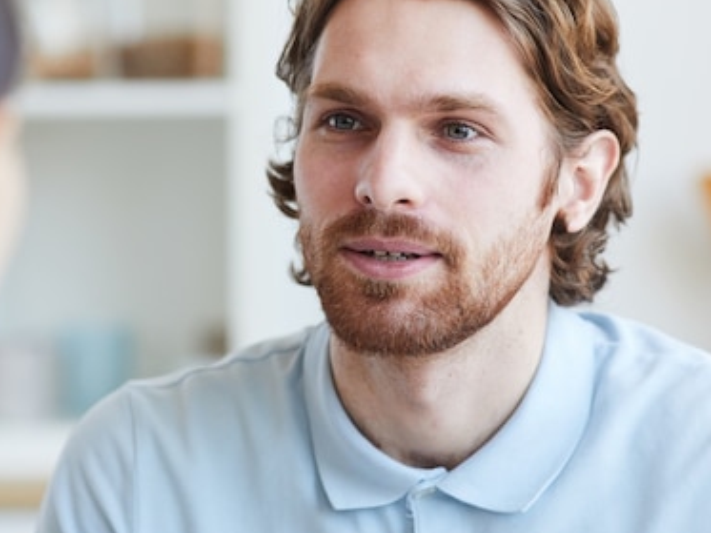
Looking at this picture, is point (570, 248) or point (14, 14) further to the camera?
point (570, 248)

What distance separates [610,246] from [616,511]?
4.22 feet

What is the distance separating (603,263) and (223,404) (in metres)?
0.45

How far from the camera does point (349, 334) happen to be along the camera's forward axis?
4.59ft

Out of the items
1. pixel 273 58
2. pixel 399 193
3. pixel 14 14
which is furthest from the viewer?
pixel 273 58

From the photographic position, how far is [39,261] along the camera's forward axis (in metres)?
2.90

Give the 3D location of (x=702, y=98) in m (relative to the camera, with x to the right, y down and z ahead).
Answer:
(0.58, -0.28, 2.66)

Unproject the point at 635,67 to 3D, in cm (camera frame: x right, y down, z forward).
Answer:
(47, -33, 267)

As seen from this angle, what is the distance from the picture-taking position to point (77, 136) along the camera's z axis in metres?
2.89

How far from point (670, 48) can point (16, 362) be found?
1235 millimetres

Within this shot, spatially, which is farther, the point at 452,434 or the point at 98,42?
the point at 98,42

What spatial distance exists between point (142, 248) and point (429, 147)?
1.53 m

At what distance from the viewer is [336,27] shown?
4.88 ft

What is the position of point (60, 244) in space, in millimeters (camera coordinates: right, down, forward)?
(-540, -40, 2894)

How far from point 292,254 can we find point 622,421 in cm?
122

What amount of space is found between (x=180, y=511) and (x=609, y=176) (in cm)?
55

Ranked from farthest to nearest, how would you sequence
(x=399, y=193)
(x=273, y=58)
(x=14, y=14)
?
(x=273, y=58) → (x=399, y=193) → (x=14, y=14)

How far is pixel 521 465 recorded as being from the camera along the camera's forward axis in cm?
140

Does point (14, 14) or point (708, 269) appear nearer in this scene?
point (14, 14)

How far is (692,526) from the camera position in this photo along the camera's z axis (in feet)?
4.53

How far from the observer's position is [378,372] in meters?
1.44

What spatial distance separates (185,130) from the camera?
2.88 metres

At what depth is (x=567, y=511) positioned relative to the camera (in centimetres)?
139
